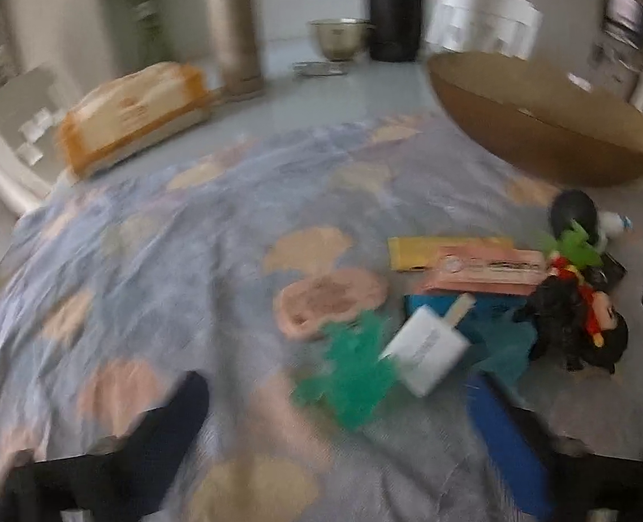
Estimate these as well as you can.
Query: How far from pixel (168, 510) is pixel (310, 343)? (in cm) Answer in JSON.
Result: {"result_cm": 10.7}
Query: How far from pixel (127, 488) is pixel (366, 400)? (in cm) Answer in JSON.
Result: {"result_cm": 9.7}
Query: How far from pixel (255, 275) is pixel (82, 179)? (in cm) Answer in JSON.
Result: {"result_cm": 29.1}
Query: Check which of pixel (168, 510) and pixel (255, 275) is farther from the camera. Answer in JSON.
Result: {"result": "pixel (255, 275)"}
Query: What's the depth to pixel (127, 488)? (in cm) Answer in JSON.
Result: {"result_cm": 5.4}
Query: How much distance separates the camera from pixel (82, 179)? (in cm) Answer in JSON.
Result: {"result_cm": 33.0}
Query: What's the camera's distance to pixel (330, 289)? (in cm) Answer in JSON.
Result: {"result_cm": 18.1}
